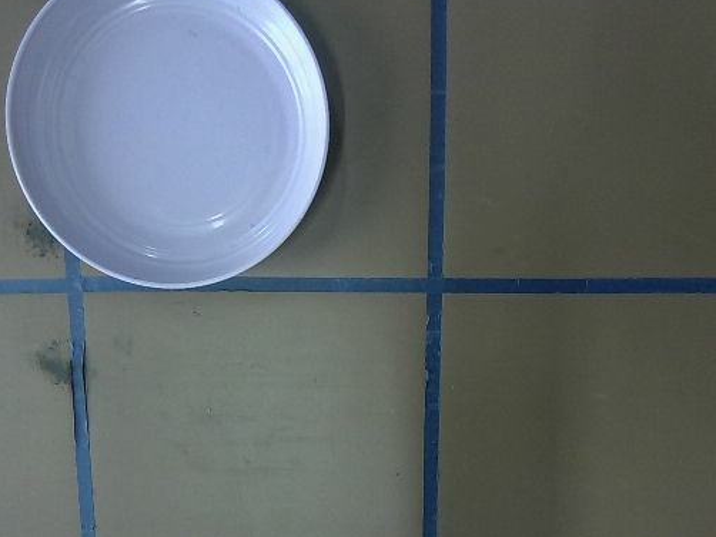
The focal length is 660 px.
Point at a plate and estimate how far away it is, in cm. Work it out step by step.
Location: (166, 134)
Endpoints: (6, 136), (328, 136)
Size in the image = 328 − 6 = 322 px
True size ≈ 19.8 cm
Depth = focal length × true size ÷ size in the image = 660 × 19.8 ÷ 322 = 40.6 cm
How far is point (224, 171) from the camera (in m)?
0.424
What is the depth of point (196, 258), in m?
0.426
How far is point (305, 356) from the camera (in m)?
0.441
